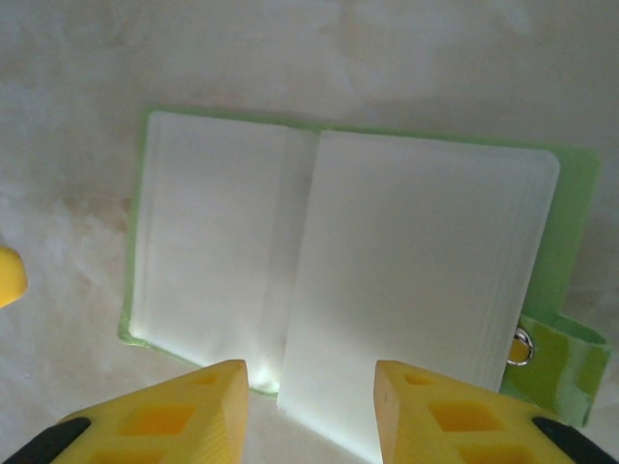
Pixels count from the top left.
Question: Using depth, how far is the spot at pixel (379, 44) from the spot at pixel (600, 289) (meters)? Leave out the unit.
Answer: 0.099

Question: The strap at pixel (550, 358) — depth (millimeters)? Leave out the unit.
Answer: 88

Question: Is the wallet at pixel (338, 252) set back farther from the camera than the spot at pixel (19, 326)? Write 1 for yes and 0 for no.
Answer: 0

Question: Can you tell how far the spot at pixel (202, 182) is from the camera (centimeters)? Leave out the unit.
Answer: 15.1

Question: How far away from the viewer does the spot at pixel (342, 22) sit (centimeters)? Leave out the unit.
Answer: 12.5

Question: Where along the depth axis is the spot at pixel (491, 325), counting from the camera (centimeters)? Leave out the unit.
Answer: 9.7

